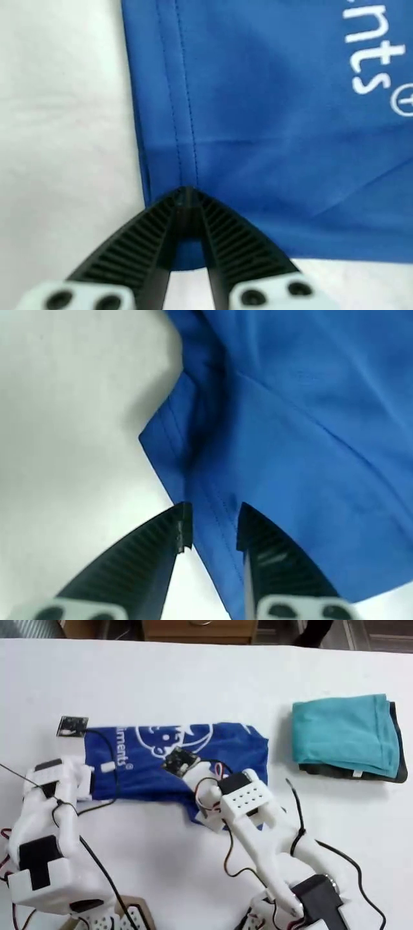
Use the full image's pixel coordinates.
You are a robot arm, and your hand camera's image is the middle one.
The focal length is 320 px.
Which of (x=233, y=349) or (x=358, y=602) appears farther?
(x=358, y=602)

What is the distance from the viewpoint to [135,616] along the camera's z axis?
77mm

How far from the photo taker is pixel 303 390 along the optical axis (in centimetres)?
13.7

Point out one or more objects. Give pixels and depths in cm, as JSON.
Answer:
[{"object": "blue shirt", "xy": [307, 439], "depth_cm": 14.4}]

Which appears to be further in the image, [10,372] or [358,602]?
[358,602]

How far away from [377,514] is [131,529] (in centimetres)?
12.1

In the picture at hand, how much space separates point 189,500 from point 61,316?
0.306 ft

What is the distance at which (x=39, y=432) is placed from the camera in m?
0.142

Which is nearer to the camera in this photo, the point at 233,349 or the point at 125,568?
the point at 125,568

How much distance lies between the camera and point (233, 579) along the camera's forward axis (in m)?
0.157

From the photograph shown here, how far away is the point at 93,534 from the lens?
6.20 inches

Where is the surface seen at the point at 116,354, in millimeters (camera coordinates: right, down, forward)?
(-37, -46, 134)

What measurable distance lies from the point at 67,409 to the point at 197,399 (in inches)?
2.22

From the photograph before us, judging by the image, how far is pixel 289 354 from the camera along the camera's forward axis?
0.426 ft

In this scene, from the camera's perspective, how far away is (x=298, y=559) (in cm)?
9.6

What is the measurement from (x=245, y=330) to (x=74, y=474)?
0.098 metres

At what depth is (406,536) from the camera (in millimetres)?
159

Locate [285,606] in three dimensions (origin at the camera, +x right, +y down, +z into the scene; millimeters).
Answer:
(19, 34, 75)
